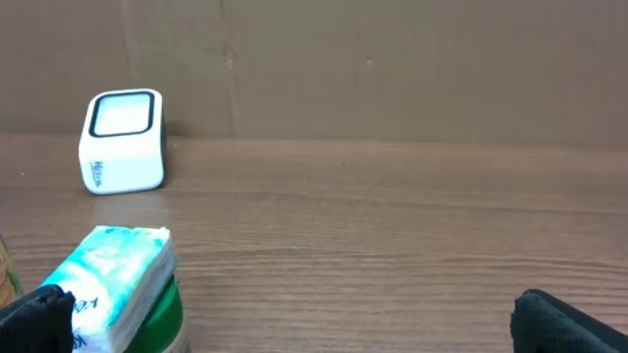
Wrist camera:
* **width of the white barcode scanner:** 9.3cm.
